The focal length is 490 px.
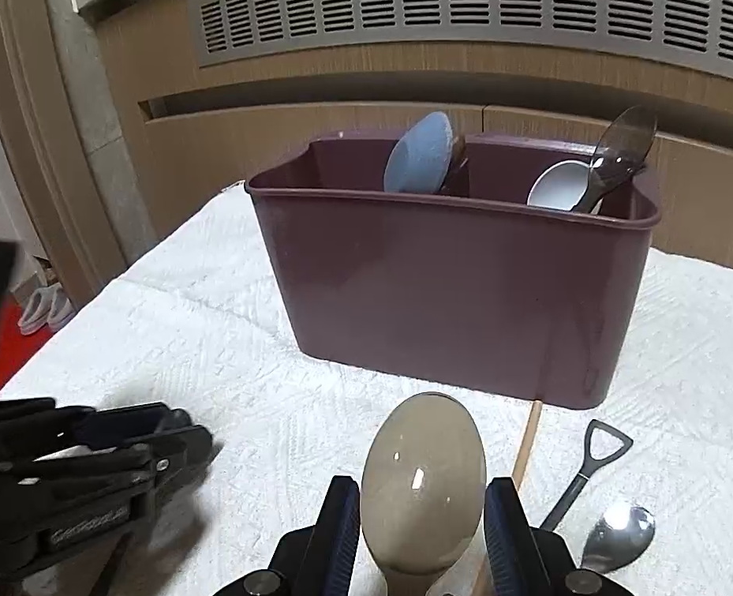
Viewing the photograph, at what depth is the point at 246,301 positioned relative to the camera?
33.3 centimetres

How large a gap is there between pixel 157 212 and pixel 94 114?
175mm

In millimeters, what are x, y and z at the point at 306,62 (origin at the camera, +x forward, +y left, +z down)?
(394, 57, -209)

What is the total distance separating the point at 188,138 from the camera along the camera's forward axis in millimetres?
528

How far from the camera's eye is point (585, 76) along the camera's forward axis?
284mm

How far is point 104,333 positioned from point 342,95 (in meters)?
0.279

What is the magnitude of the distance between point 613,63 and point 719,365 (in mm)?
206

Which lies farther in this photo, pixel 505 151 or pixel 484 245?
pixel 505 151

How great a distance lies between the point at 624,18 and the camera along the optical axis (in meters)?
0.245

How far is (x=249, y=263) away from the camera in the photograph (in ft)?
1.229

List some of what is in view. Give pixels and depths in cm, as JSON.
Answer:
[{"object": "long grey slatted vent grille", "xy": [544, 13], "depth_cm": 27.2}]

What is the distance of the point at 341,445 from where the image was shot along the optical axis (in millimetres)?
224

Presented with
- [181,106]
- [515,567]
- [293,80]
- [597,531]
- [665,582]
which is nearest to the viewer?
[515,567]

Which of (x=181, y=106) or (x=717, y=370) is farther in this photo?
(x=181, y=106)

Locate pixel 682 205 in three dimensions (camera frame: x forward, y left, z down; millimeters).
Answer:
(292, -222, -74)

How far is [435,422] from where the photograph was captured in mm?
123

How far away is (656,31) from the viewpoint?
238 millimetres

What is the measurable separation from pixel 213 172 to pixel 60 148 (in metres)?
0.214
